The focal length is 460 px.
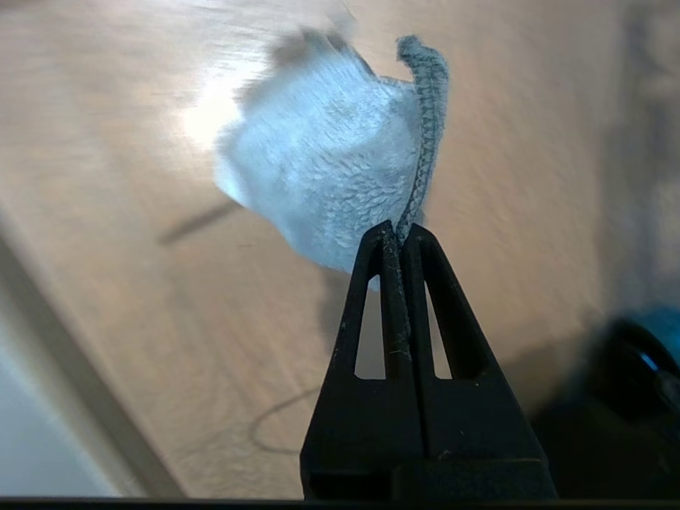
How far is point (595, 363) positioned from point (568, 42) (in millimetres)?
409

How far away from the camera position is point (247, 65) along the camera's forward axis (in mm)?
431

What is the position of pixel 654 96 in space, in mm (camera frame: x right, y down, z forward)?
(343, -172, 487)

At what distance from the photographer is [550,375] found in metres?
0.61

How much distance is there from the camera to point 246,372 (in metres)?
0.56

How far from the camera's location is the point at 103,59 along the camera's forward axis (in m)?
0.41

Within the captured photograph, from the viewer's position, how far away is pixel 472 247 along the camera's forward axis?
52.8 cm

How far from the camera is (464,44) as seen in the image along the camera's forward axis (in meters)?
0.45

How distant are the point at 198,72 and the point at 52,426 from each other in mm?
369

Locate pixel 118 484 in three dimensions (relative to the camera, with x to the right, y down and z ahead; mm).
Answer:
(-243, 253, 511)

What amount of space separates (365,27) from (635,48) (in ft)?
0.93

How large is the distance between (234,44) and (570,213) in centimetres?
40.3

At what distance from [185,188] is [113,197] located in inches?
2.72

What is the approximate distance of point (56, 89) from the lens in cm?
42.0

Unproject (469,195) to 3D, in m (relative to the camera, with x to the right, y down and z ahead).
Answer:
(0.144, -0.066, 0.505)

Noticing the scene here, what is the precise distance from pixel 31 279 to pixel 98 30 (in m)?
0.25

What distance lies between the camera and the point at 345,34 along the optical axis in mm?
430

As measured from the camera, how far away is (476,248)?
529 millimetres

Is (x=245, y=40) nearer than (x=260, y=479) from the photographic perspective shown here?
Yes

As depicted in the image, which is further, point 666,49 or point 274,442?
point 274,442
